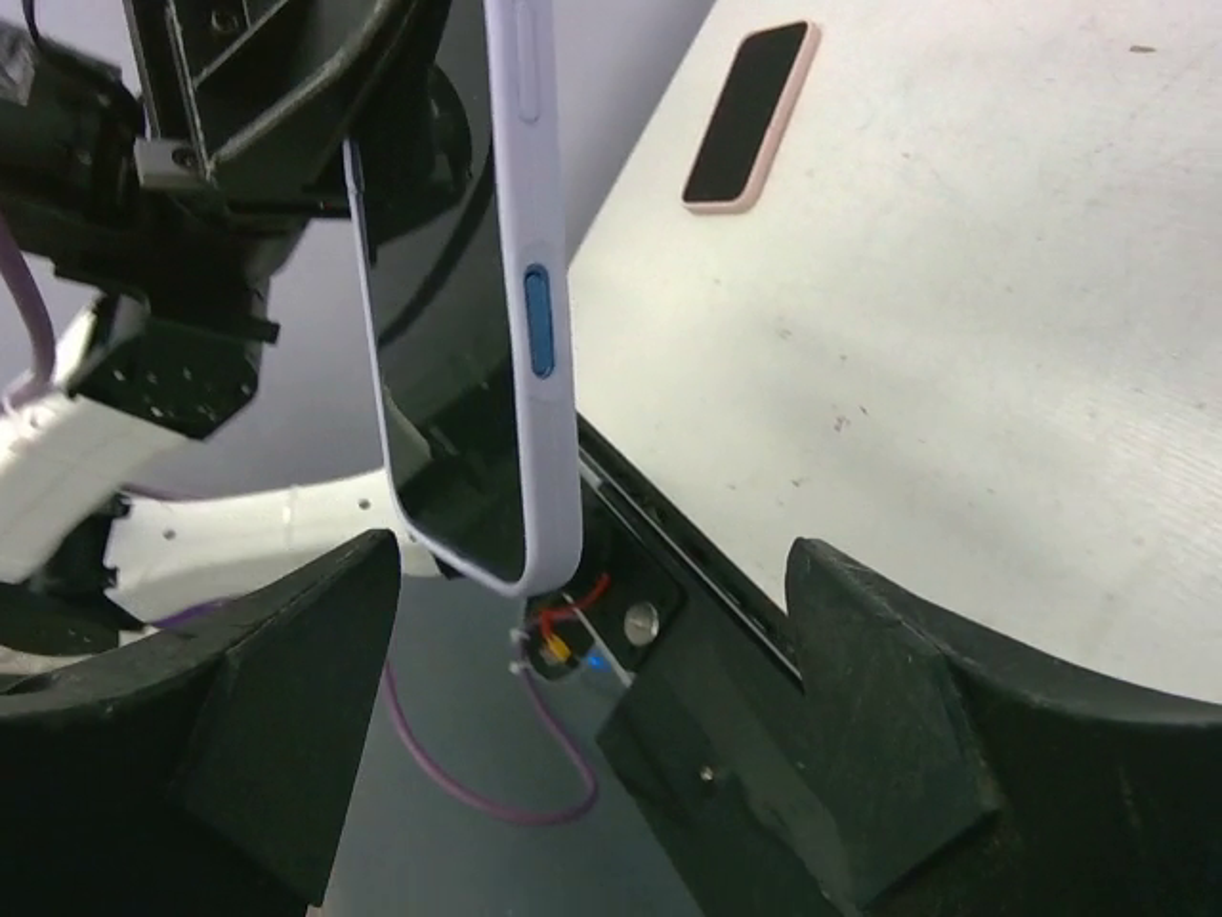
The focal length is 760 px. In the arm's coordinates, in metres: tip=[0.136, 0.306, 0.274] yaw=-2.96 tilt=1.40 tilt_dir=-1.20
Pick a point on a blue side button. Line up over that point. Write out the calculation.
Blue side button: at (537, 276)
Spot straight below the gripper: (592, 550)
Error right in the picture ≈ 0.023 m (as if seen from straight overhead; perspective puts the point's pixel left of the landing spot)
Error up in the picture ≈ 0.035 m
Picture right, in the arm's axes = (cos(yaw), sin(yaw)) = (cos(-2.96), sin(-2.96)) = (-0.984, -0.181)
Picture up, in the arm's axes = (-sin(yaw), cos(yaw)) = (0.181, -0.984)
Move = error right × picture right + error up × picture up = 0.023 × (-0.984, -0.181) + 0.035 × (0.181, -0.984) = (-0.016, -0.039) m
New position = tip + move = (0.136, 0.306) + (-0.016, -0.039) = (0.120, 0.267) m
Length of the move = √((-0.016)² + (-0.039)²) = 0.042 m
Already lined up (within 0.02 m)? 0.042 ≥ 0.02, so no
